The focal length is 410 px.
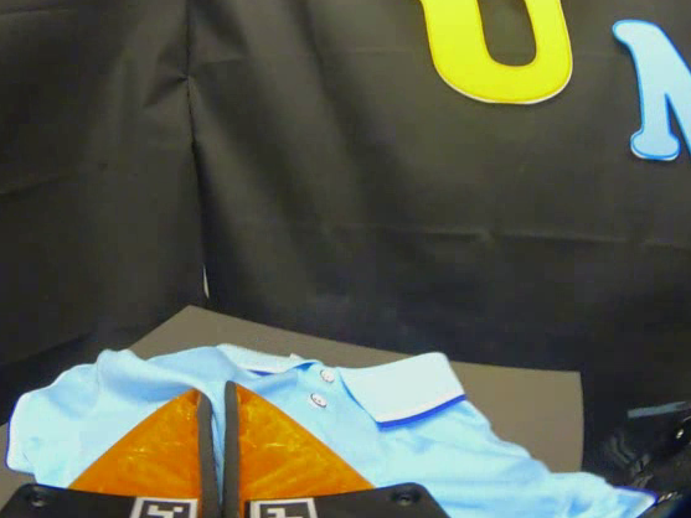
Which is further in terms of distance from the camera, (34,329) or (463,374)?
(34,329)

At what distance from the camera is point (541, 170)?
0.697 meters

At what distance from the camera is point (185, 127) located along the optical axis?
739mm

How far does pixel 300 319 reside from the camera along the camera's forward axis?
93.9 centimetres

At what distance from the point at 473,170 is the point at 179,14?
27.60 inches

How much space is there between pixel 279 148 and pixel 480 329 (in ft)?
2.006

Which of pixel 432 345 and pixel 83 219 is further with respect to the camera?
pixel 432 345

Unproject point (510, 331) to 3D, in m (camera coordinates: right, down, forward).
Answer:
(0.369, 0.181, 0.829)

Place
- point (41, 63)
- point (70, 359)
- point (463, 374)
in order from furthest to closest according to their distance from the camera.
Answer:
point (70, 359), point (41, 63), point (463, 374)

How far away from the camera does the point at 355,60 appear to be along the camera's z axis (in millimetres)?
700

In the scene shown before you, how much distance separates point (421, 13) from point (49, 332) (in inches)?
39.03

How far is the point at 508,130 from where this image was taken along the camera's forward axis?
0.692 meters

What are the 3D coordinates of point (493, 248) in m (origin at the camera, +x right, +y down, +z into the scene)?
(0.300, -0.019, 0.782)

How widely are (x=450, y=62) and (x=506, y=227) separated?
0.370 m

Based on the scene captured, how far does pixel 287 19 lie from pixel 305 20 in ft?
0.126

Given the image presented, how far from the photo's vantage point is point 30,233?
1.713 feet

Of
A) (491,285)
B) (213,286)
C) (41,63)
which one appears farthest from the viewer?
(213,286)

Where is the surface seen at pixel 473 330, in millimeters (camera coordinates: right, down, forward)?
(288, 178, 855)

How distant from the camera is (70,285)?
0.604 m

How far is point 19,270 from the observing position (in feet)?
1.697

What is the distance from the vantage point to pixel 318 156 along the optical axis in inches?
30.99

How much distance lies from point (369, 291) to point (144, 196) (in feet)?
1.703

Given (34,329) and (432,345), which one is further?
(432,345)
